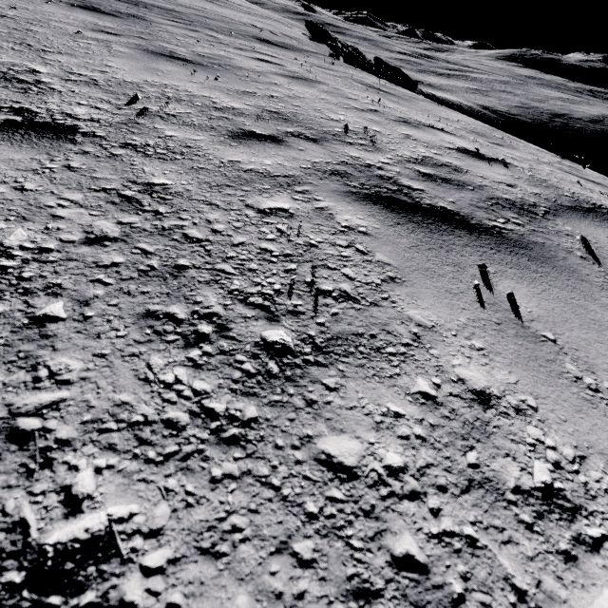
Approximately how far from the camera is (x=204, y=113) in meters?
2.44

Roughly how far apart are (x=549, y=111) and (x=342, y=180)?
319 ft

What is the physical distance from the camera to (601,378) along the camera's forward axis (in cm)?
106

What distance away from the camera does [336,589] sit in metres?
0.54

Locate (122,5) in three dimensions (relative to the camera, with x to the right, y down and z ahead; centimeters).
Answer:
(-464, -761, 775)

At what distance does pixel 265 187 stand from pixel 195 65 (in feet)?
11.1

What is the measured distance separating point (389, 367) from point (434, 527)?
1.30 feet

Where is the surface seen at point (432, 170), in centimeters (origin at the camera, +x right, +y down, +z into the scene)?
(104, -108, 246)

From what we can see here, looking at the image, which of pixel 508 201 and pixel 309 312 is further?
pixel 508 201

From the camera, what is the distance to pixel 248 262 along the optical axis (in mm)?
1159

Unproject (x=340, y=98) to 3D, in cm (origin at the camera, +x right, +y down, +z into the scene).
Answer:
(48, -270, 399)

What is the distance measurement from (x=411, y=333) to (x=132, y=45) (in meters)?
5.27

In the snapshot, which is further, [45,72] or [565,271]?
[45,72]

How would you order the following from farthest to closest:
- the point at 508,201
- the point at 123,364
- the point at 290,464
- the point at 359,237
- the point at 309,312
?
the point at 508,201 → the point at 359,237 → the point at 309,312 → the point at 123,364 → the point at 290,464

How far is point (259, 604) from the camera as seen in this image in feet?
1.66

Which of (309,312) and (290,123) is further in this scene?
(290,123)

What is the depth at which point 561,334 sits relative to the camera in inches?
47.1

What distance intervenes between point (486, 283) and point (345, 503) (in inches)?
45.5

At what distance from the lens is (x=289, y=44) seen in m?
8.86

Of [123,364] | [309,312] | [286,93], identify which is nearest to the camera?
[123,364]

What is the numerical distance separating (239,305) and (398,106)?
5.50 meters

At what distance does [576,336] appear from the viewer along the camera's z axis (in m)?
1.20

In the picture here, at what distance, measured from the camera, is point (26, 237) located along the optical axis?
104 centimetres
